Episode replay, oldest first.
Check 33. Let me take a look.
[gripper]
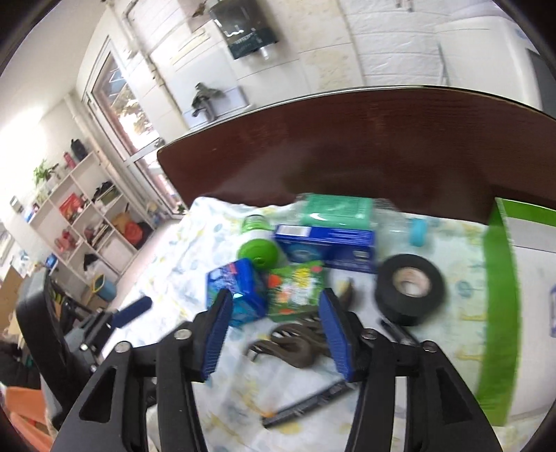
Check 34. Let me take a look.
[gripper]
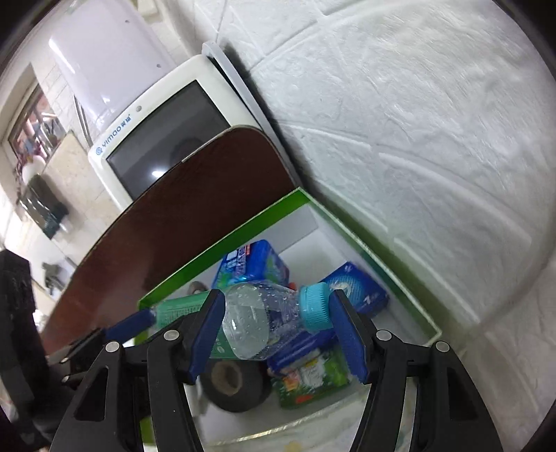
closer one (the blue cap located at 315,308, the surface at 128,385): surface at 128,385
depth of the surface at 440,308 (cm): 11.6
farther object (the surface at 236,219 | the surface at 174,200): surface at 236,219
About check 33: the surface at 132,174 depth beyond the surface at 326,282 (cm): 152.8
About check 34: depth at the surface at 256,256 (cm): 18.7
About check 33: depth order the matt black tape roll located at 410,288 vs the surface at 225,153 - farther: surface at 225,153
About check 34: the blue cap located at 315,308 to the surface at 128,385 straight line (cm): 9.8
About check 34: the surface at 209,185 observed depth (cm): 20.9
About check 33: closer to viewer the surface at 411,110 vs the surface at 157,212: surface at 411,110
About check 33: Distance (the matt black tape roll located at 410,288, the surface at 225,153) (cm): 29.6
